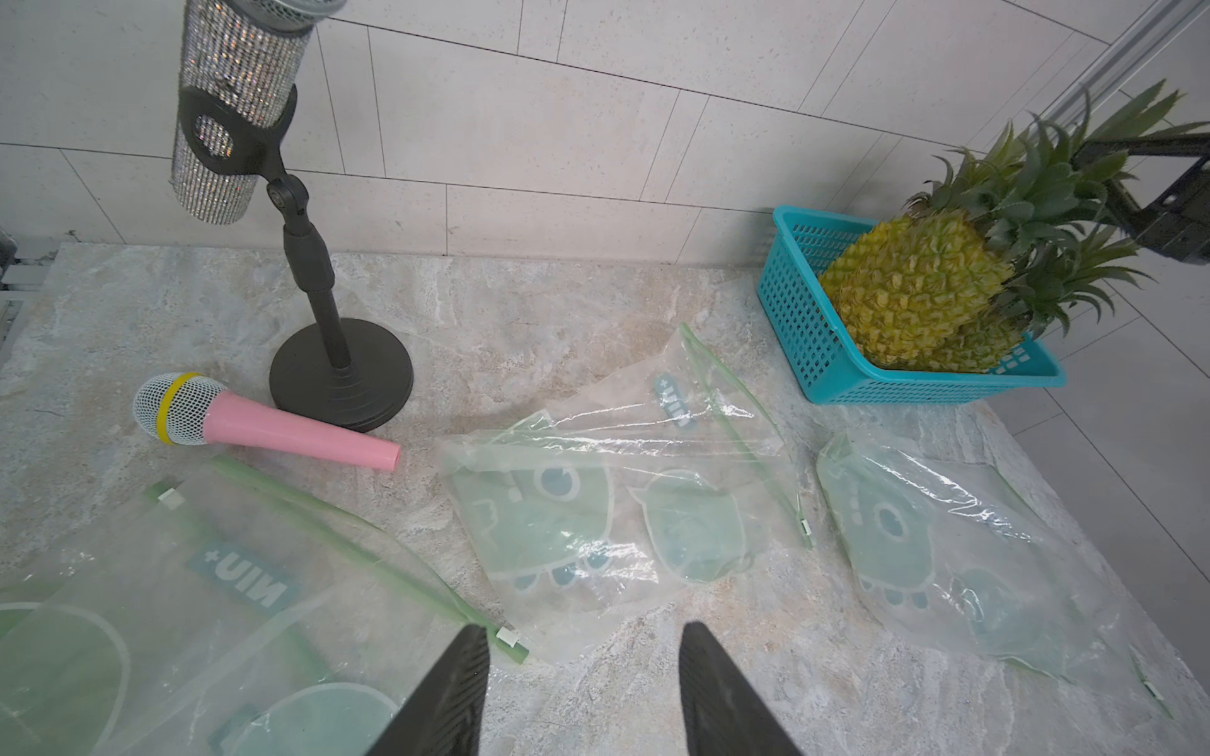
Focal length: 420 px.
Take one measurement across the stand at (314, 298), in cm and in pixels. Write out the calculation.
Actual span ≈ 20.9 cm
Edge pixels: (256, 127), (359, 430)
Apparent span = √((359 - 256)² + (430 - 127)²) = 320 px
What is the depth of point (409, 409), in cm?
38.0
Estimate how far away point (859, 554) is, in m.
0.431
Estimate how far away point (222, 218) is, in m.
0.278
